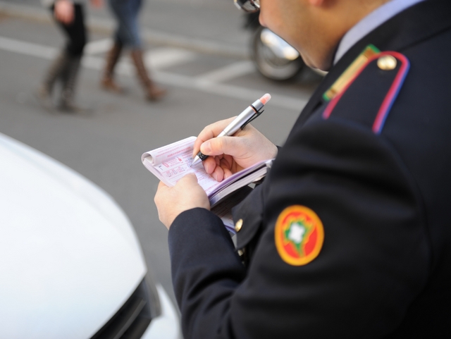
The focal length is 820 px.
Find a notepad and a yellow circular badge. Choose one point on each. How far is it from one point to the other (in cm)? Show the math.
Notepad: at (180, 166), depth ≈ 138.1 cm
Yellow circular badge: at (299, 235), depth ≈ 102.4 cm
Offset in the image plane ≈ 18.9 cm
Depth offset = 138.1 − 102.4 = 35.7 cm
Straight-line distance = √(offset in the image plane² + depth offset²) = √(18.9² + 35.7²) = 40.4 cm
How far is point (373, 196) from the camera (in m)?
0.992
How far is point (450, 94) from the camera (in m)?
1.029
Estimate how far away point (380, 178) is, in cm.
98.4
